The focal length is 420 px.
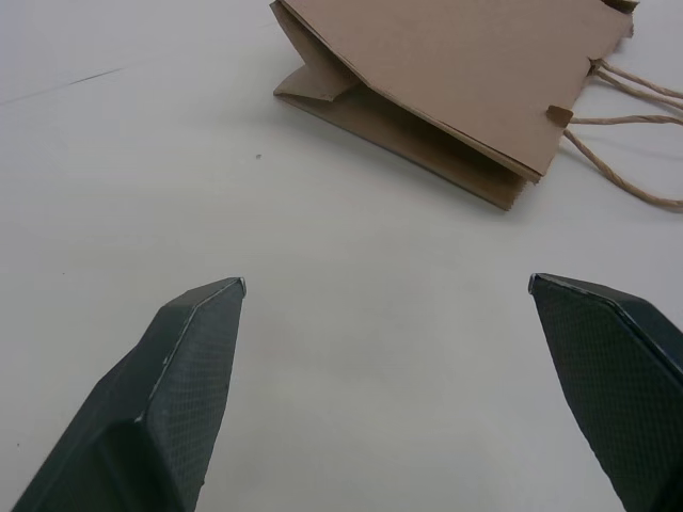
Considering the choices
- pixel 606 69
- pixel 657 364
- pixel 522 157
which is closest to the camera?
pixel 657 364

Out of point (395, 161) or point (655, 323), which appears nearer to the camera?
point (655, 323)

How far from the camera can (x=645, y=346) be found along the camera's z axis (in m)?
0.063

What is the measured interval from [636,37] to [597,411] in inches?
12.49

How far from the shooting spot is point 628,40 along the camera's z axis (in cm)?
28.4

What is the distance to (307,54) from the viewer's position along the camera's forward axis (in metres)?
0.210

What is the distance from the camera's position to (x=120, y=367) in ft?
0.203

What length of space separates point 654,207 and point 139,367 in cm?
22.1

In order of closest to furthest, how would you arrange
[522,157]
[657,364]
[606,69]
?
[657,364]
[522,157]
[606,69]

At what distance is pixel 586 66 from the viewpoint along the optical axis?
23.5 centimetres

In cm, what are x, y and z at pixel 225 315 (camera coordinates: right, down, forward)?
(-2.4, 1.2, 8.7)

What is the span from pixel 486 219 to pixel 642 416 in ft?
0.433

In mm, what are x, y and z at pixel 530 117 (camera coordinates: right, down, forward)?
(89, -66, 198)

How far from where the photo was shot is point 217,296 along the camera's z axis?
0.082 m

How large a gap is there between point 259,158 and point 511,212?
12.2 cm

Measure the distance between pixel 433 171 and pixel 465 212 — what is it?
0.090 feet

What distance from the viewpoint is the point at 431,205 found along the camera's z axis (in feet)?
0.630

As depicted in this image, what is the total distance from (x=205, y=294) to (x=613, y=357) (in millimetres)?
73

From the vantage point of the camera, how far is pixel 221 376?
81 mm

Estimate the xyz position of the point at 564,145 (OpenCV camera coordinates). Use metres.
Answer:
(0.117, -0.059, 0.220)

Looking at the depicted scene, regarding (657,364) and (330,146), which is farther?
(330,146)

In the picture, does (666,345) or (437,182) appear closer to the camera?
(666,345)

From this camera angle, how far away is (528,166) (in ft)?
0.580
